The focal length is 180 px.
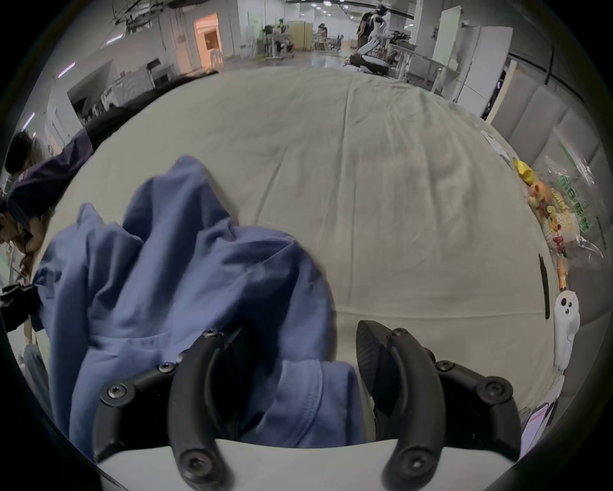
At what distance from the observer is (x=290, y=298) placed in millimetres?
108

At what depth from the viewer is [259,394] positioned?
0.084m

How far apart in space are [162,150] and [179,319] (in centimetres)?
25.2

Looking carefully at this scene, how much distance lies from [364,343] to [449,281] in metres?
0.087

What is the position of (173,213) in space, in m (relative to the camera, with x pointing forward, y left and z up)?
(0.113, 0.101, 0.025)

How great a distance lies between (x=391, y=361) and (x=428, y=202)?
147mm

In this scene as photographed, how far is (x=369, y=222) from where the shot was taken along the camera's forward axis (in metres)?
0.135

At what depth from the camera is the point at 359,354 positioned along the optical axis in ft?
0.312

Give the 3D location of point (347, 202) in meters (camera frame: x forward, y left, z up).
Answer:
(0.143, -0.033, 0.036)

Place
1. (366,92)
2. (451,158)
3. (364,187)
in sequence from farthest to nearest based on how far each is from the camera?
1. (366,92)
2. (451,158)
3. (364,187)

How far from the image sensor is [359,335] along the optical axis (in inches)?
3.85

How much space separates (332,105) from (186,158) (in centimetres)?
23.5

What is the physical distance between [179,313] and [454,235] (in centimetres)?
23.3

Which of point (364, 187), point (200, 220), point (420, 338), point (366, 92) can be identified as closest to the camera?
point (420, 338)

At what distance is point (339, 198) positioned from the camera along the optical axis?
14.5 cm

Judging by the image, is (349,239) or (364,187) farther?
(364,187)

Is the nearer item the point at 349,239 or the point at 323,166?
the point at 349,239

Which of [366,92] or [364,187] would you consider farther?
[366,92]

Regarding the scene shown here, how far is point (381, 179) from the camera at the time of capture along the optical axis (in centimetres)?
15.7

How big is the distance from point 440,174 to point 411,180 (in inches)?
2.21

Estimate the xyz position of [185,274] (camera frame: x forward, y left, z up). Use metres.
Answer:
(0.116, 0.091, -0.022)

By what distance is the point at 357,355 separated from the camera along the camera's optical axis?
3.74 inches

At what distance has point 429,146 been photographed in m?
0.195
